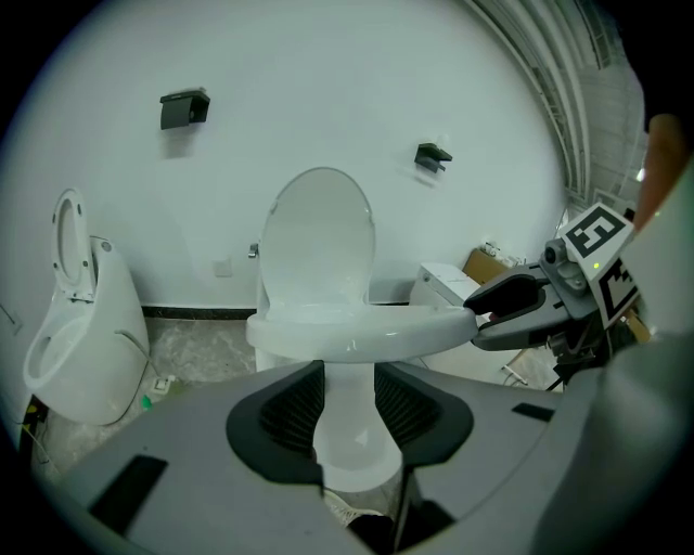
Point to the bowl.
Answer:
(352, 435)

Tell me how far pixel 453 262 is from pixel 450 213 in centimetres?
44.2

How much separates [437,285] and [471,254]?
0.775 metres

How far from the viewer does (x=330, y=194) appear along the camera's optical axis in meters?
0.429

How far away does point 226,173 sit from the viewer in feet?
1.635

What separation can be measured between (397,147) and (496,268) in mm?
1123

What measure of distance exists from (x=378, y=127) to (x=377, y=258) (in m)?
0.677

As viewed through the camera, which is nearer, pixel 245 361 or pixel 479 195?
pixel 245 361

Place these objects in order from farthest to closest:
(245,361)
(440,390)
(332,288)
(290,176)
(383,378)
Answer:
1. (245,361)
2. (290,176)
3. (332,288)
4. (383,378)
5. (440,390)

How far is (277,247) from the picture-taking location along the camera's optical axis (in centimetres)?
42.0

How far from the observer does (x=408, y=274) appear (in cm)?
110.8

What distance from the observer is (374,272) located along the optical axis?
1.004 m

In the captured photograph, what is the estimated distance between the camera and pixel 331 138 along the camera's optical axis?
55.5cm

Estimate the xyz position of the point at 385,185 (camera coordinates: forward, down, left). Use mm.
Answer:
(738, -462, -175)

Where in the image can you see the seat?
(358, 331)

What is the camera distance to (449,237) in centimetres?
104.8

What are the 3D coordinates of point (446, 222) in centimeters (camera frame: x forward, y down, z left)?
(96.9, -37.6, -63.8)

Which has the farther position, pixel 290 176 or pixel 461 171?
pixel 461 171

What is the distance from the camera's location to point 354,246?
1.673ft

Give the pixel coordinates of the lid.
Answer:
(317,240)
